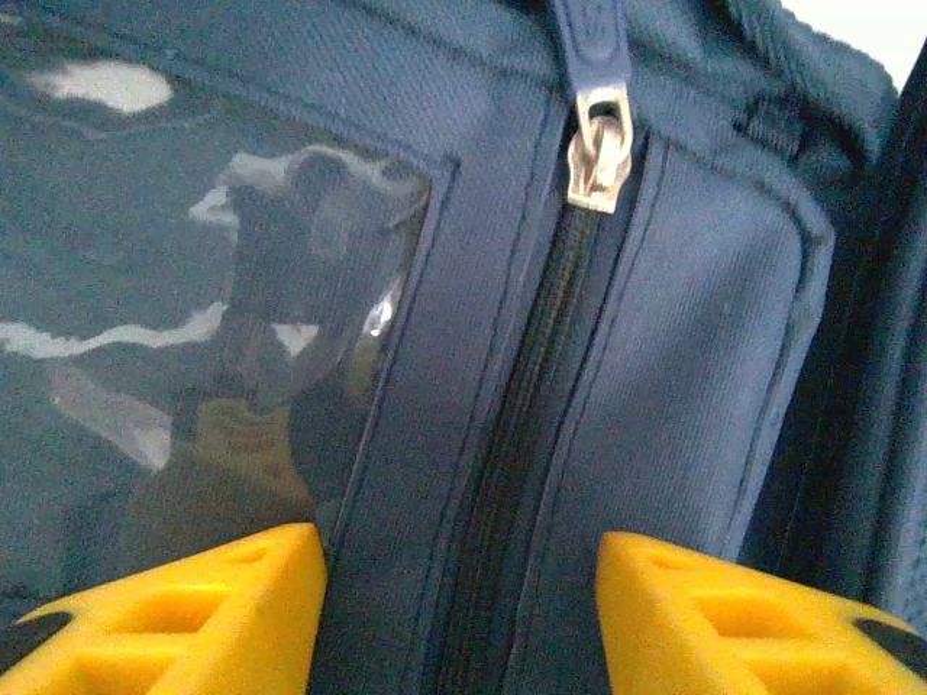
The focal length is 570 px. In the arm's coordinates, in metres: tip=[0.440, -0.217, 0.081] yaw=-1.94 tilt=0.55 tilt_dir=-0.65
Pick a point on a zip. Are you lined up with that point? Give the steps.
Zip: at (590, 25)
Spot straight below the gripper: (456, 555)
Error right in the image ~ 0.017 m
Error up in the image ~ 0.084 m
Image right, in the arm's axes = (cos(yaw), sin(yaw)) = (cos(-1.94), sin(-1.94)) = (-0.361, -0.933)
Image up, in the arm's axes = (-sin(yaw), cos(yaw)) = (0.933, -0.361)
Move = error right * image right + error up * image up = 0.017 * (-0.361, -0.933) + 0.084 * (0.933, -0.361) = (0.072, -0.046) m
Goal = tip + move = (0.440, -0.217) + (0.072, -0.046) = (0.512, -0.263) m
Length of the move = sqrt(0.072**2 + (-0.046)**2) = 0.085 m
Lined up (within 0.02 m)? 0.085 >= 0.02, so no
